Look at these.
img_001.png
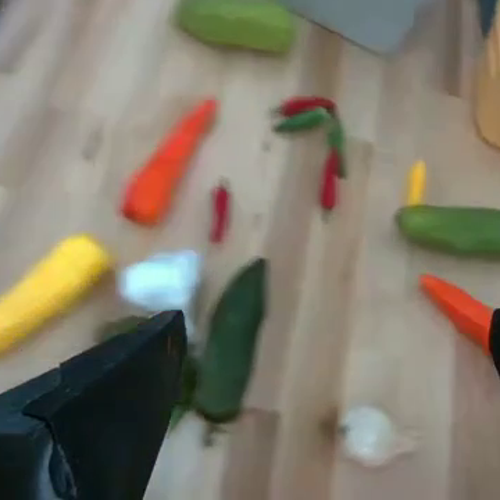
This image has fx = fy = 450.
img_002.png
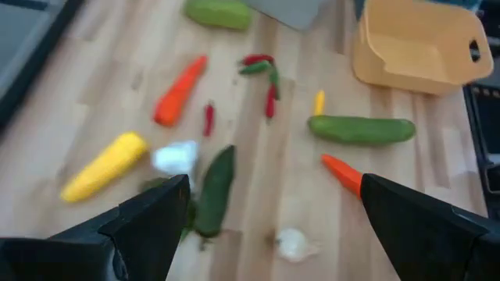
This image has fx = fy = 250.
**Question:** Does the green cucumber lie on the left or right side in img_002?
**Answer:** right

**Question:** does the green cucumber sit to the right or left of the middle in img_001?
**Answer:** right

